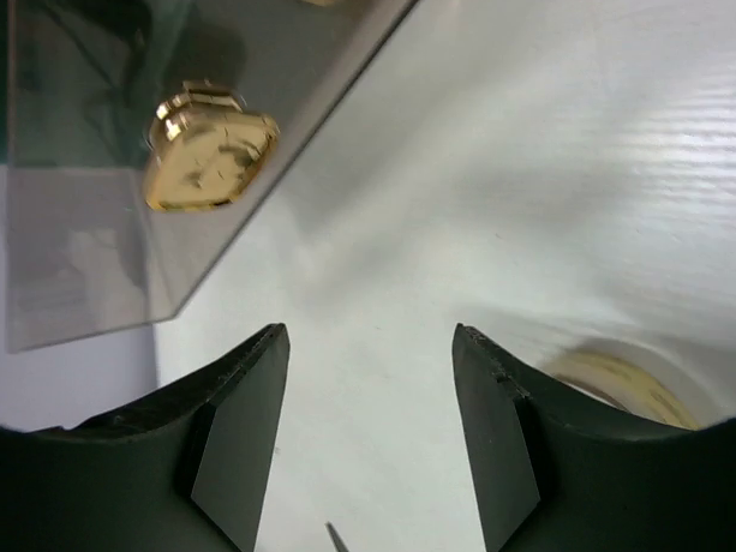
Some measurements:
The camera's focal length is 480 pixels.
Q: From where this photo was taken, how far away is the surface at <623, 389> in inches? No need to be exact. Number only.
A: 6
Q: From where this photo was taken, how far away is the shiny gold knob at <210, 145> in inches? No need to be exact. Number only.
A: 4
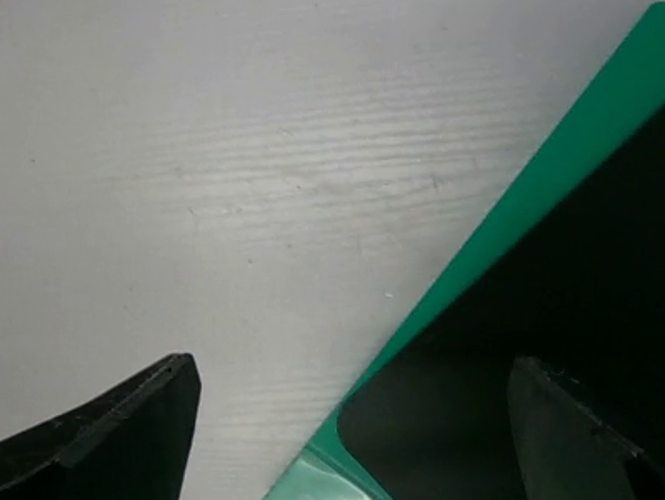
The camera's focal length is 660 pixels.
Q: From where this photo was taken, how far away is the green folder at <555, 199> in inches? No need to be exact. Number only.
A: 9
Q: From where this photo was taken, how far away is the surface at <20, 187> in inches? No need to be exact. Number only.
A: 11
